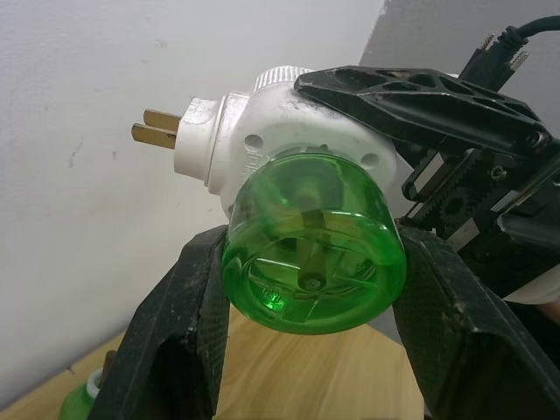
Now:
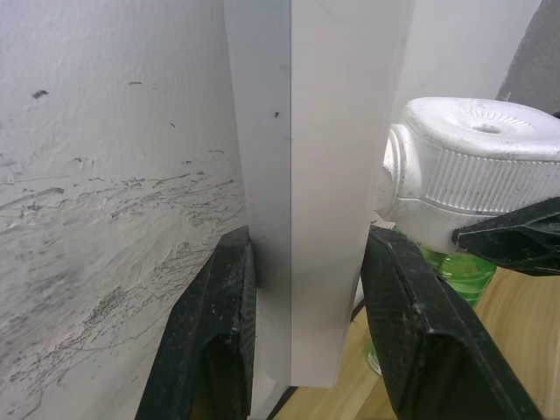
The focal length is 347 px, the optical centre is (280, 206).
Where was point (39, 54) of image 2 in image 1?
out of view
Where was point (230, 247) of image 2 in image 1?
on the gripper
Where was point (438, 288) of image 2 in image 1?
on the gripper
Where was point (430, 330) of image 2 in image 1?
on the gripper
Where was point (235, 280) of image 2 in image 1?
on the gripper
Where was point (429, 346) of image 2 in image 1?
on the gripper
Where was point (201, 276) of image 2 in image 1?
on the gripper
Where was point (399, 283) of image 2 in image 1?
on the gripper
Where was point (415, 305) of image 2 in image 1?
on the gripper
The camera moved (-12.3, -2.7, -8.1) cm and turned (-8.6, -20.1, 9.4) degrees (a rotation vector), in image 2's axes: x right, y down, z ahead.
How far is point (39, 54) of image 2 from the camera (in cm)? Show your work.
Same point in image 1: out of view, so can't triangulate
Depth by eye ≈ 6.3 cm
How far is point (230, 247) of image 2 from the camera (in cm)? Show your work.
Same point in image 1: it moves with the camera, so can't triangulate
Depth by eye ≈ 8.3 cm
